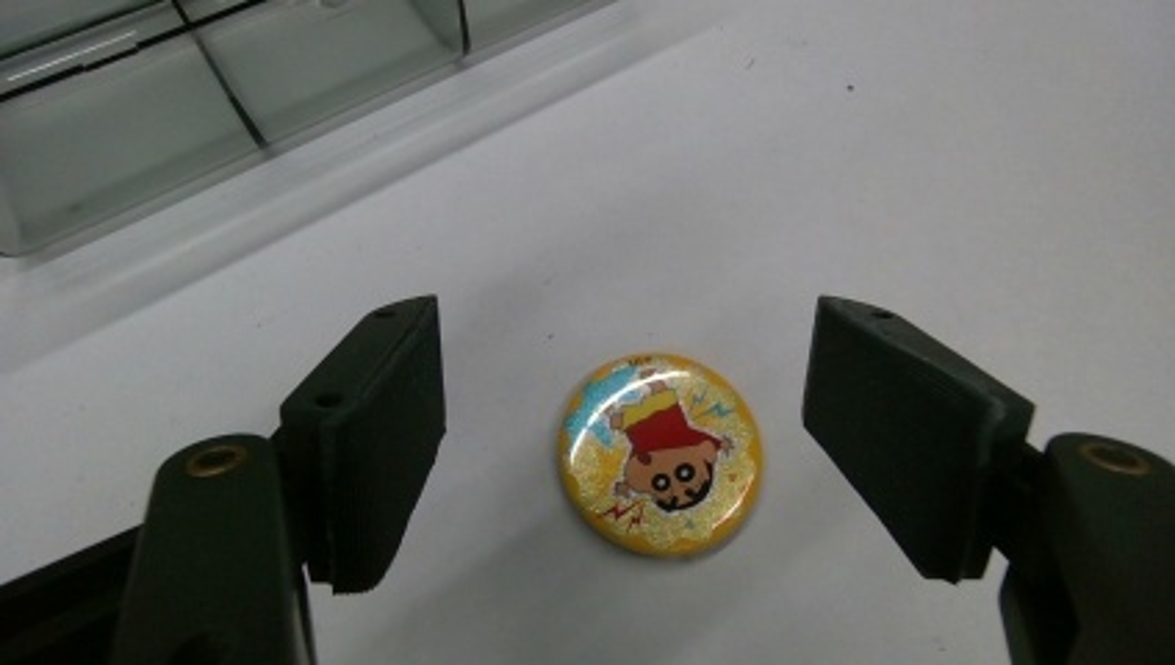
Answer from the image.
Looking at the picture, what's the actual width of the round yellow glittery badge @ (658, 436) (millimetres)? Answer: 42 millimetres
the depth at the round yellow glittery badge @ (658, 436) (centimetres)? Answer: 12.7 centimetres
